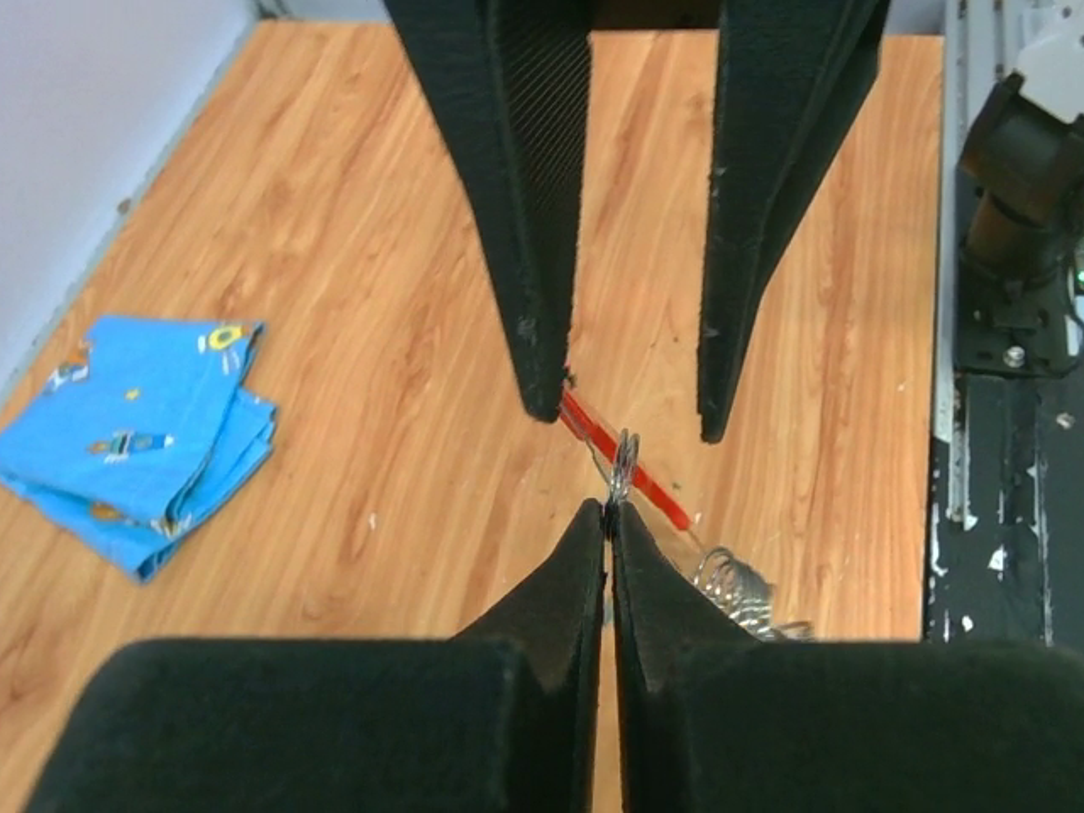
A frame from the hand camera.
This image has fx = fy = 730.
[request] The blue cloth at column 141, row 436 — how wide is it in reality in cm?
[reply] 19.1
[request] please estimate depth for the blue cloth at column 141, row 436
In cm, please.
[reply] 53.1
